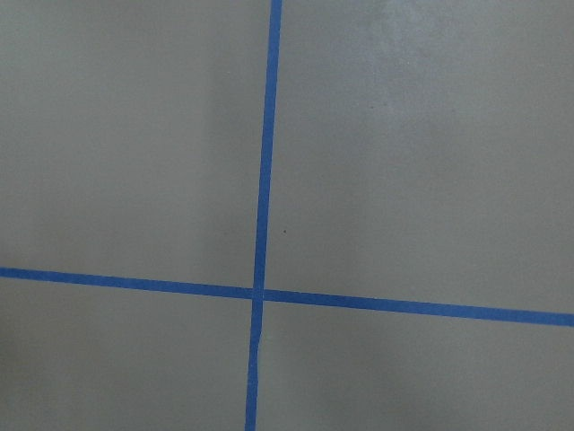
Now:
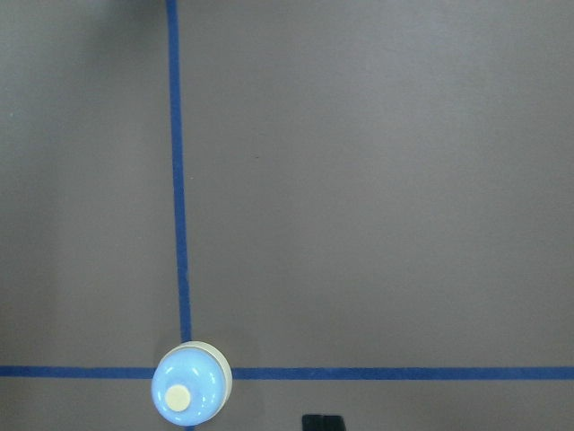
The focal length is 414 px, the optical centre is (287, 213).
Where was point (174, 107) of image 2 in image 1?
out of view
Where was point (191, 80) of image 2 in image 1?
out of view
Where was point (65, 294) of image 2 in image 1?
out of view
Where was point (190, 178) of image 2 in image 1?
out of view
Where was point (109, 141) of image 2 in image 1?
out of view
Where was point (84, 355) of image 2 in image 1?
out of view
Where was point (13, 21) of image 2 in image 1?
out of view
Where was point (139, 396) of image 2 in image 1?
out of view
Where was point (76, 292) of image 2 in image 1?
out of view
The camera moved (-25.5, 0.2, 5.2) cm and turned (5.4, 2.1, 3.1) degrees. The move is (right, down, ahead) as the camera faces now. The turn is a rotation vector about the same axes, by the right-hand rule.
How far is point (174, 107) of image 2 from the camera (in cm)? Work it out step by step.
Same point in image 1: out of view, so can't triangulate
Depth by eye ≈ 36.9 cm
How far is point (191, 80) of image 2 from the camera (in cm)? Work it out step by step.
Same point in image 1: out of view, so can't triangulate
Depth by eye ≈ 37.0 cm
